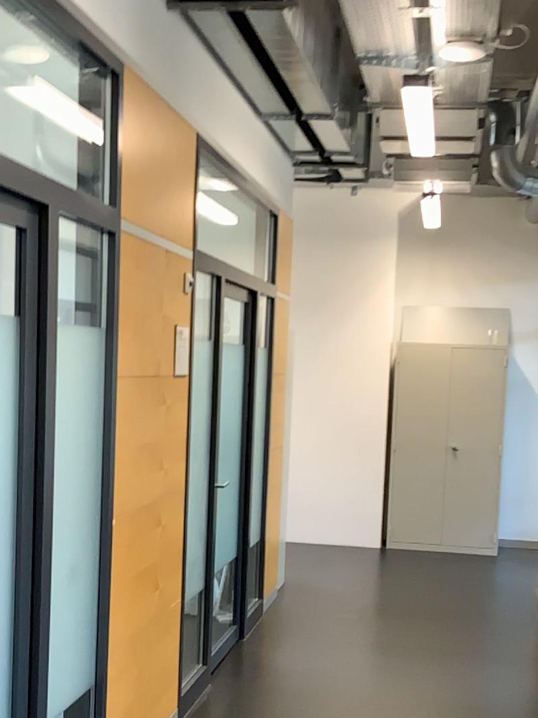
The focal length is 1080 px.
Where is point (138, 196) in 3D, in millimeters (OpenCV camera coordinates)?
(-498, -615, 4209)

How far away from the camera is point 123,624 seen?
160 inches

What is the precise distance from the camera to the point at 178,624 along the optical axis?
4.81 m

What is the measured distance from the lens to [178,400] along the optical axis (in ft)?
15.4

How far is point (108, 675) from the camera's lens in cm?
378

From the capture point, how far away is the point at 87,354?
3.62 metres

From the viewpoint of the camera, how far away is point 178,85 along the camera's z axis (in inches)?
175

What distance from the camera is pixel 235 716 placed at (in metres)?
4.88

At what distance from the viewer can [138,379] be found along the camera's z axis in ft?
13.7

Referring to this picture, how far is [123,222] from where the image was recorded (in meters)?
4.11

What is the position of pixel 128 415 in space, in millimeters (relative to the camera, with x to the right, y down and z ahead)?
(-531, 214, 4086)
